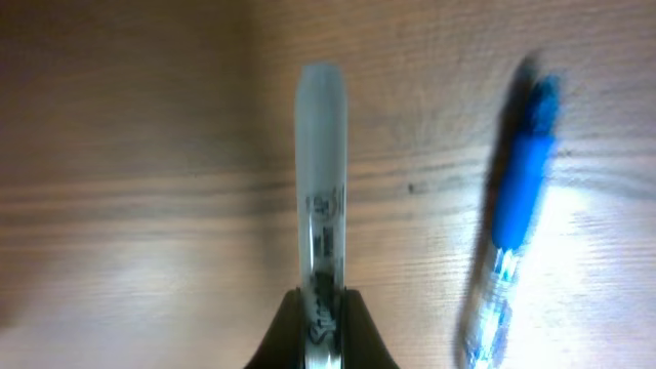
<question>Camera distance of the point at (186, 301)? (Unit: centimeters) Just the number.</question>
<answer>16.0</answer>
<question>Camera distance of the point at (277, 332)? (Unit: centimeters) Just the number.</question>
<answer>6.7</answer>
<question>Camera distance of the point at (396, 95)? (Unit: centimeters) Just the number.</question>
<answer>10.8</answer>
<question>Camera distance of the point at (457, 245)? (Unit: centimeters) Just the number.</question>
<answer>13.1</answer>
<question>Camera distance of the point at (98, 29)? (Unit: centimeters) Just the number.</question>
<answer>10.7</answer>
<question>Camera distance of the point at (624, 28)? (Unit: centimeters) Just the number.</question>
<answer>9.3</answer>
